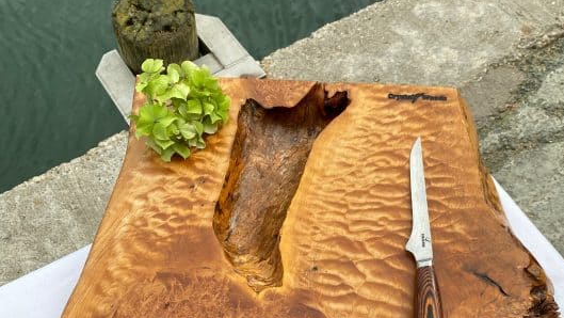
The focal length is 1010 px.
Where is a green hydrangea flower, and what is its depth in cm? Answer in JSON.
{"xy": [178, 107], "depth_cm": 119.4}
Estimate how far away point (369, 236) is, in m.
1.12
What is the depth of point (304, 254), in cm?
111.9
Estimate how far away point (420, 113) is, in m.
1.22
